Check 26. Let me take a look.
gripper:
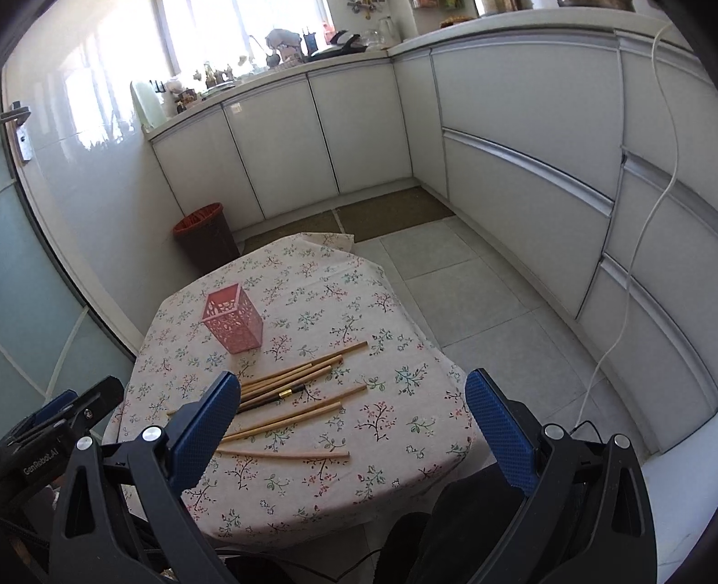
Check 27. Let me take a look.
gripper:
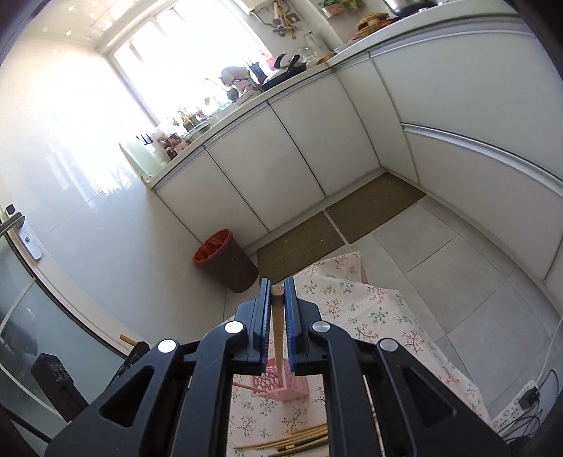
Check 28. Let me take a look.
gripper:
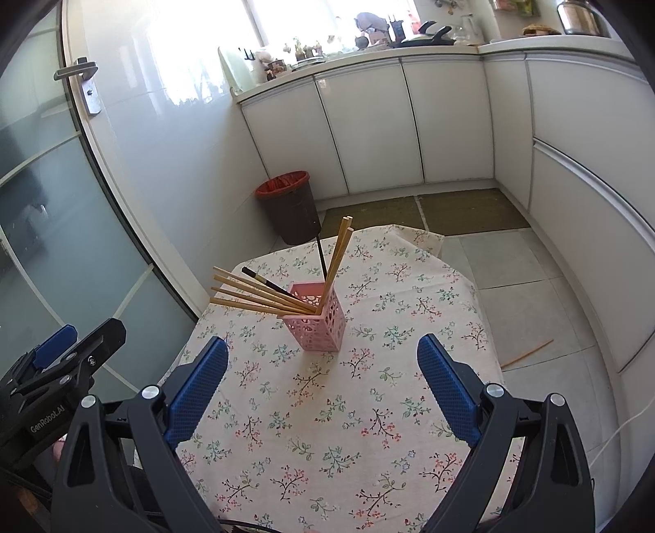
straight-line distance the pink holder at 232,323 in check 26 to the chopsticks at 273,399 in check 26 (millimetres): 145
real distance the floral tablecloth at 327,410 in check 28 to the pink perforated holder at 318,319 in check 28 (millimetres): 141
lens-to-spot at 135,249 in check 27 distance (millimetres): 794
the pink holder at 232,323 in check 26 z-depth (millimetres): 436
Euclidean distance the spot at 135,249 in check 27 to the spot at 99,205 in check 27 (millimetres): 257
